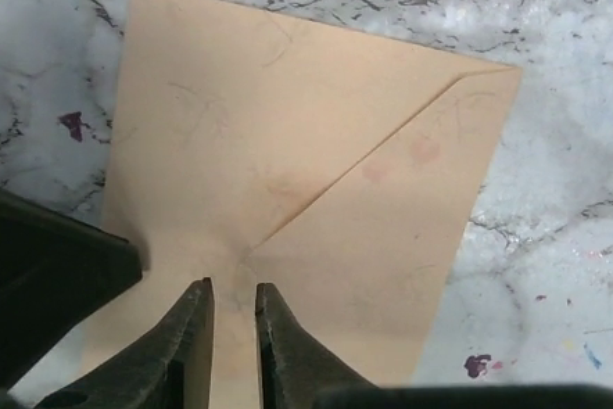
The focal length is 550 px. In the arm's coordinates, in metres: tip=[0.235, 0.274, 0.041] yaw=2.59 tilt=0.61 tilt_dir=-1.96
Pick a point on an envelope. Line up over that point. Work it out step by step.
Envelope: at (279, 139)
Where the gripper would land: (247, 263)
Gap right in the picture ≈ 0.011 m
Gap up in the picture ≈ 0.040 m
Picture right, in the arm's axes = (cos(yaw), sin(yaw)) = (cos(2.59), sin(2.59)) = (-0.852, 0.524)
Picture up, in the arm's axes = (-sin(yaw), cos(yaw)) = (-0.524, -0.852)
Move = gap right × picture right + gap up × picture up = 0.011 × (-0.852, 0.524) + 0.040 × (-0.524, -0.852) = (-0.030, -0.028) m
Target = tip + move = (0.235, 0.274) + (-0.030, -0.028) = (0.205, 0.246) m
Length of the move = √((-0.030)² + (-0.028)²) = 0.041 m
Lined up already (within 0.02 m)? 0.041 ≥ 0.02, so no
